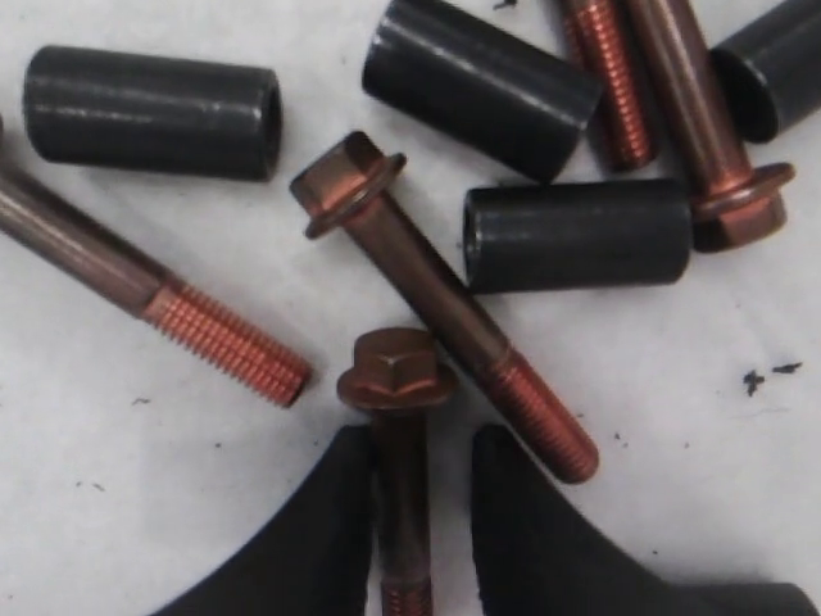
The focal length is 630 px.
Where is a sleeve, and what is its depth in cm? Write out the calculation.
Location: (577, 235)
Opposite edges: (464, 241), (692, 228)
Size in the image = sqrt((692 - 464)**2 + (241 - 228)**2) = 228 px
Actual size ~ 3.8 cm
Distance from the camera = focal length * actual size / size in the image = 630 * 3.8 / 228 = 10.5 cm
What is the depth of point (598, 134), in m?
0.115
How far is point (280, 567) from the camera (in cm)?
7.2
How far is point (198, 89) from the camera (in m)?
0.093
